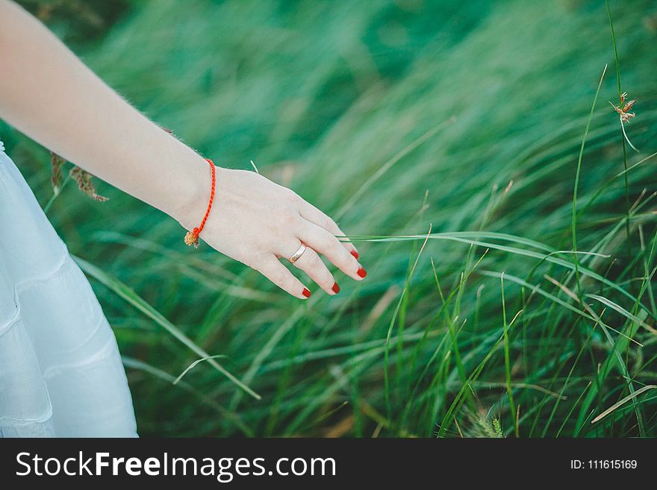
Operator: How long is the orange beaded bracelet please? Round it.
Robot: Roughly 3 inches at its longest.
